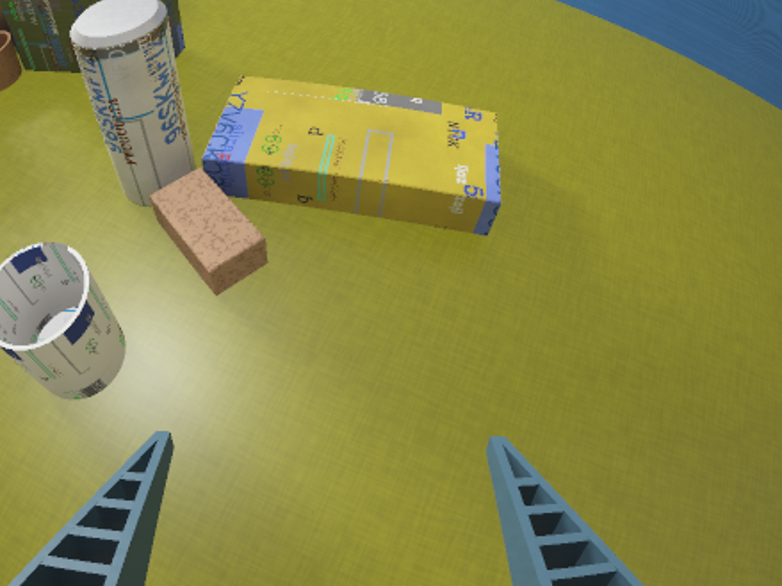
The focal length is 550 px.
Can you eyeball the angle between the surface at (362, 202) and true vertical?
0°
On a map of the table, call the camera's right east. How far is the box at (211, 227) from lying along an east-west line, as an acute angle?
48°
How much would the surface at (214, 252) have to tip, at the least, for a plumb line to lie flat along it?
90°
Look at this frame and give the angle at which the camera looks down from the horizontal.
58°
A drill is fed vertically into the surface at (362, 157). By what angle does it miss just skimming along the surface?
90°
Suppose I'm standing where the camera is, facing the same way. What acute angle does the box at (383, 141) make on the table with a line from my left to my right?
6°
